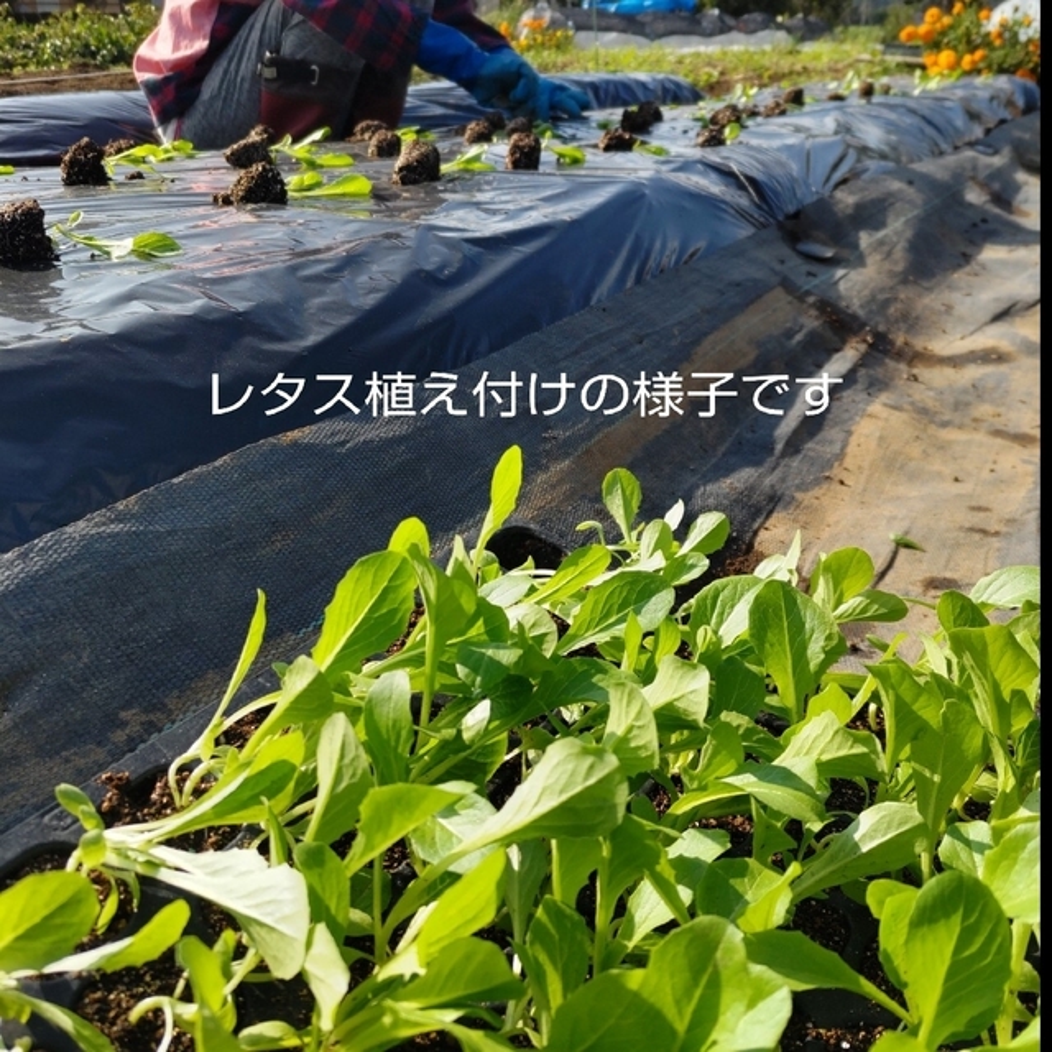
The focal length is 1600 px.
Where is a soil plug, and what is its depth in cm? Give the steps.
Pixel: (255, 186)
Edges: (212, 198), (283, 179)
Apparent size = √((283 - 212)² + (198 - 179)²) = 73 px
Actual size ≈ 4.5 cm
Distance = focal length · actual size / apparent size = 1600 · 4.5 / 73 = 98.6 cm
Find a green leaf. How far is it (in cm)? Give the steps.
Pixel: (954, 959)
Edges: (950, 1039), (957, 872)
Apparent size = √((957 - 950)² + (1039 - 872)²) = 167 px
Actual size ≈ 4.6 cm
Distance = focal length · actual size / apparent size = 1600 · 4.6 / 167 = 44.1 cm
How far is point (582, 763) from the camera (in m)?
0.439
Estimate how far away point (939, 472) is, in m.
1.032
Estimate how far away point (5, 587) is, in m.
0.591
